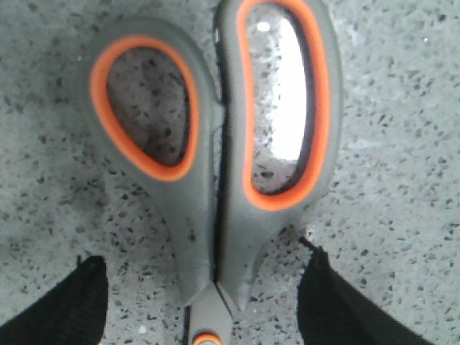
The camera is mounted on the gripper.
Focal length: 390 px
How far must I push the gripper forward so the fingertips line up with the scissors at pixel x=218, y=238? 16 millimetres
